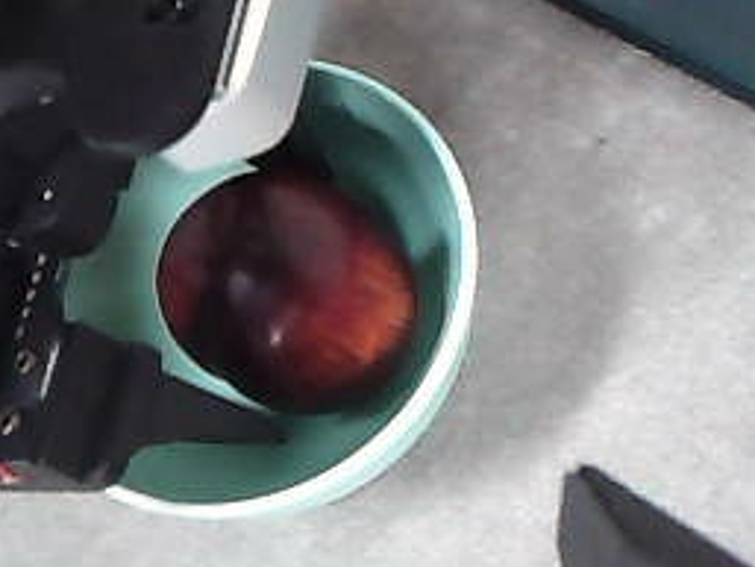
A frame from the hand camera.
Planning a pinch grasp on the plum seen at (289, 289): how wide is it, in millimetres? 62
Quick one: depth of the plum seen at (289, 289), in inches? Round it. 12
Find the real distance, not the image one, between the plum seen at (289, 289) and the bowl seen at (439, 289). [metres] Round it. 0.04
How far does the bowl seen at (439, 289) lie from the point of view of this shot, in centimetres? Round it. 32
